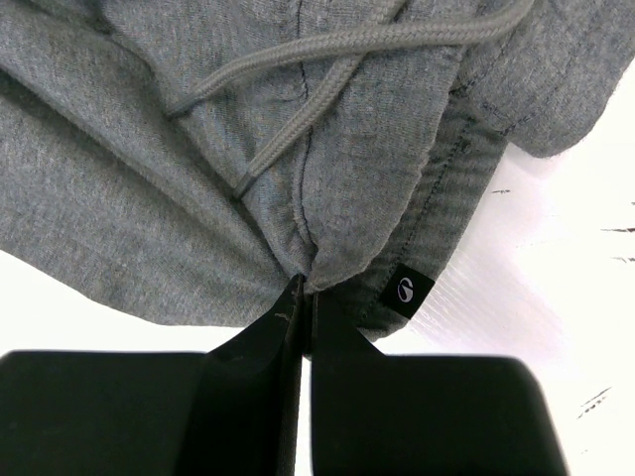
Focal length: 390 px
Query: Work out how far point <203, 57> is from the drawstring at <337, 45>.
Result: That's roughly 5.1 cm.
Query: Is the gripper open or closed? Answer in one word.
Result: Closed
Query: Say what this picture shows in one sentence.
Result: A black gripper is pinching a bunched-up grey garment with a cord above a white surface.
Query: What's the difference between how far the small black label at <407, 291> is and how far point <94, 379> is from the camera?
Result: 11.6 cm more distance.
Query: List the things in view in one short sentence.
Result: A grey garment with a drawstring and a small black label, a white surface with dark marks, and two black gripper fingers.
